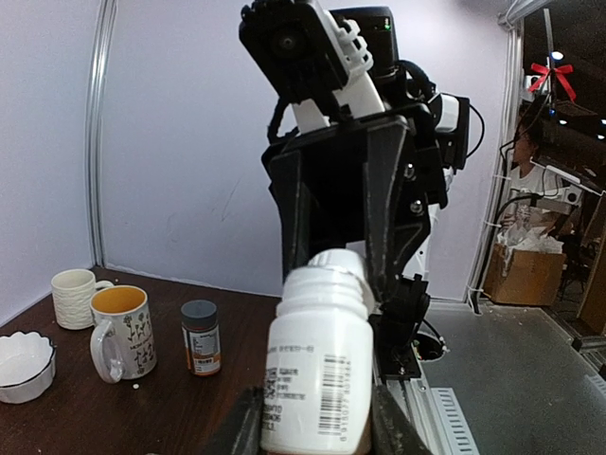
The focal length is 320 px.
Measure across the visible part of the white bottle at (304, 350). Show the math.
Physical size ≈ 2.9 cm
Edges: (268, 348), (371, 356)
Apparent size = √((371 − 268)² + (356 − 348)²) = 103 px
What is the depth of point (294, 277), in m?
0.096
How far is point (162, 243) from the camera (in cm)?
77.1
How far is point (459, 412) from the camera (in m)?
0.391
